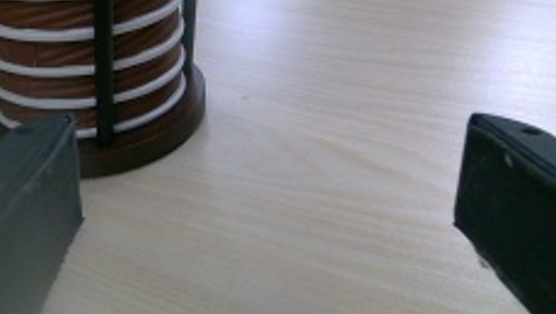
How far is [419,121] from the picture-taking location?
252 mm

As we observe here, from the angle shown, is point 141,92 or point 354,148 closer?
point 141,92

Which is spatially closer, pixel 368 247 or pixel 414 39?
pixel 368 247

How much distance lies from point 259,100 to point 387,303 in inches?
4.93

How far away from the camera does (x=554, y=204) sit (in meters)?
0.080

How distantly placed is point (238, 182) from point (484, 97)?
140 millimetres

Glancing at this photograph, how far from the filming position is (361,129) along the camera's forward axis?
0.244 meters

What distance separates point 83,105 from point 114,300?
7.6 cm

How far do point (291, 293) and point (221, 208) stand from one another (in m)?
0.044

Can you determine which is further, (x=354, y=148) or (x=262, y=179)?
(x=354, y=148)

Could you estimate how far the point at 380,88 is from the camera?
27.7 cm

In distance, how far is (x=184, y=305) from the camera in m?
0.161

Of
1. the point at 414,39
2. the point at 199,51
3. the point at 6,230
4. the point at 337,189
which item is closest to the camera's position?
the point at 6,230

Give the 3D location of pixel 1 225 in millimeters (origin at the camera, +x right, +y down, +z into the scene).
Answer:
(-35, 9, 65)

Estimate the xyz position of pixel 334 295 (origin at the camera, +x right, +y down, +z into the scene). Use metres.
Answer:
(0.017, 0.042, 0.168)

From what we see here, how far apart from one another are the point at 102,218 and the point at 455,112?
17.1 cm

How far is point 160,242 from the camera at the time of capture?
181 mm

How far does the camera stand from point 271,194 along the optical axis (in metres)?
0.205

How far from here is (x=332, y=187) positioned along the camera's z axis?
0.211 m

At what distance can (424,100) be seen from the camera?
0.880 feet

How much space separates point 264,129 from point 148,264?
90 mm

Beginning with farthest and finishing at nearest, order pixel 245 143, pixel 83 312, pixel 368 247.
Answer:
pixel 245 143 > pixel 368 247 > pixel 83 312

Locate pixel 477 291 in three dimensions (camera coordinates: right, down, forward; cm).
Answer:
(6.1, 4.1, 17.4)
